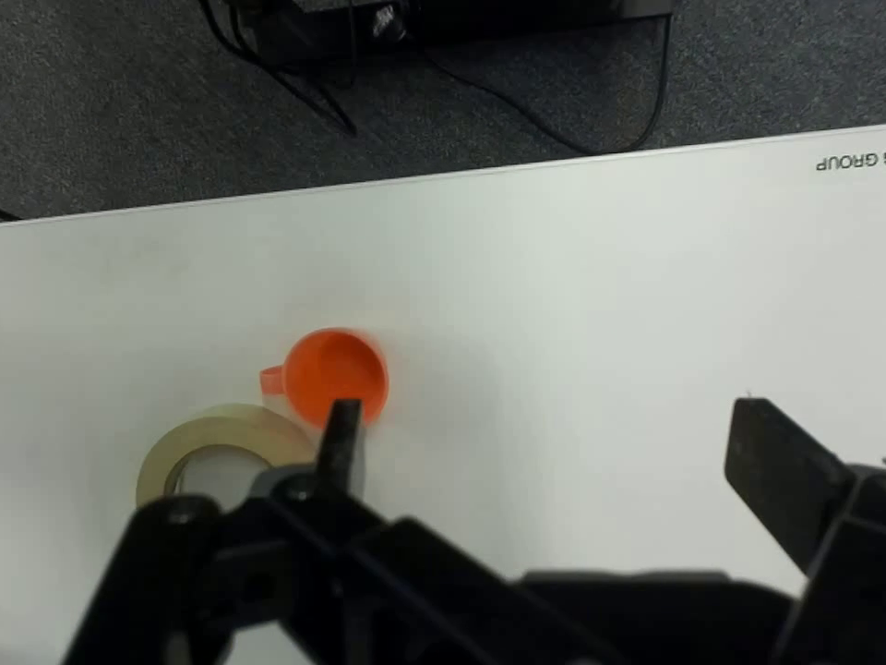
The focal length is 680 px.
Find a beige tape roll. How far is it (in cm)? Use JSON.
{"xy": [235, 426], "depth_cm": 39.1}
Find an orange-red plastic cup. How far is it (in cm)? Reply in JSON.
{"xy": [329, 370], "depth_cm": 39.1}
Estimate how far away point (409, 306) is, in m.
0.391
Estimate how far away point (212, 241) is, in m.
0.396
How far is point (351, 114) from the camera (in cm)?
112.4
